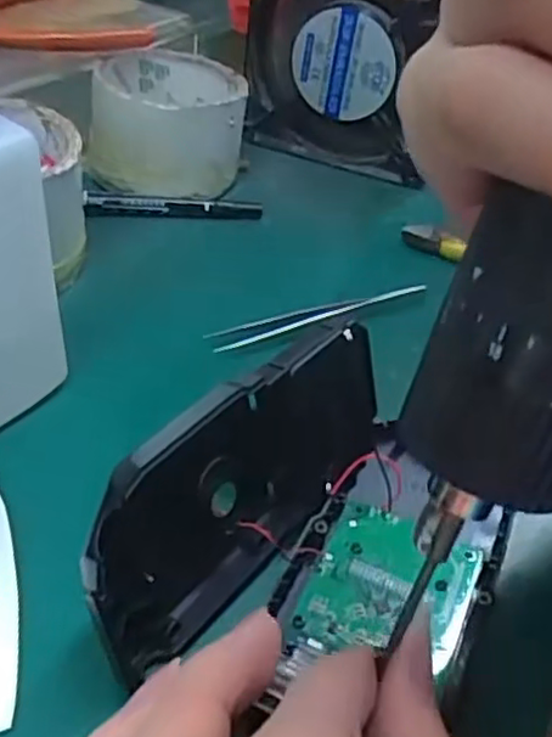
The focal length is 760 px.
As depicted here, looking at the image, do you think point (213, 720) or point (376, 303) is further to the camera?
point (376, 303)

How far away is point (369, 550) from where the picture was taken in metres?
0.234

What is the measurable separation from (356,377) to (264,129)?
265 mm

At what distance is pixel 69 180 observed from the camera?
0.986ft

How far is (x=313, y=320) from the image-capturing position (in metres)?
0.321

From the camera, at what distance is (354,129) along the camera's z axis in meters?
0.436

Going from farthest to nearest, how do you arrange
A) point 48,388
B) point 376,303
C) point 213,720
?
point 376,303, point 48,388, point 213,720

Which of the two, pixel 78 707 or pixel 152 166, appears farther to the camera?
pixel 152 166

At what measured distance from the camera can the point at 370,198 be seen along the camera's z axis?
42.4 cm

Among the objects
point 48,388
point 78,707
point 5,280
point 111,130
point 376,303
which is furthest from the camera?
point 111,130

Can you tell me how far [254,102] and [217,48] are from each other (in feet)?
0.871

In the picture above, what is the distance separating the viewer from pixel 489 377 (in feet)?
0.412

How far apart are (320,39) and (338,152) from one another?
2.71 inches

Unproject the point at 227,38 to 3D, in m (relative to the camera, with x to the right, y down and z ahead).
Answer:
(-0.043, -0.299, 0.665)

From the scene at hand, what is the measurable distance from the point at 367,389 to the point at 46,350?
115 mm

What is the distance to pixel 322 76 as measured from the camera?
1.373 ft

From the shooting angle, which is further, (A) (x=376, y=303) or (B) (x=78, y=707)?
(A) (x=376, y=303)

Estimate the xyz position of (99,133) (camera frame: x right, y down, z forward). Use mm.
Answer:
(-91, -121, 378)

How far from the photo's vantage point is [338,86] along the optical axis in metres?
0.420

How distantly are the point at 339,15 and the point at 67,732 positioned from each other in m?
0.353

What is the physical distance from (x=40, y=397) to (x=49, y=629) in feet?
0.296

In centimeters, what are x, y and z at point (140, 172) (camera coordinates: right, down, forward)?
(-6.9, -10.1, 37.8)

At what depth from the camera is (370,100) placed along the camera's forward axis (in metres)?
0.419
